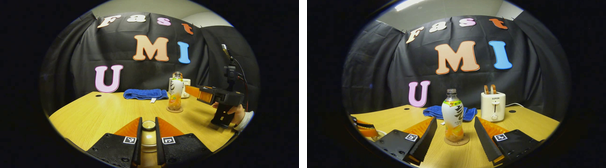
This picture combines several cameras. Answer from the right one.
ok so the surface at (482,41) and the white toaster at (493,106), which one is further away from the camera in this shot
surface at (482,41)
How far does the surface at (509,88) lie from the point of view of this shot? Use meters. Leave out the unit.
0.640
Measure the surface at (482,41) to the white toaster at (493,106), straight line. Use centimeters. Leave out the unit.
73.2
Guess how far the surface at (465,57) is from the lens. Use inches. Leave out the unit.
27.5
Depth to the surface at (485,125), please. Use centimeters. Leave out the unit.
10.7
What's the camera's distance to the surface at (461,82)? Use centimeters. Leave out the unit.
72.4
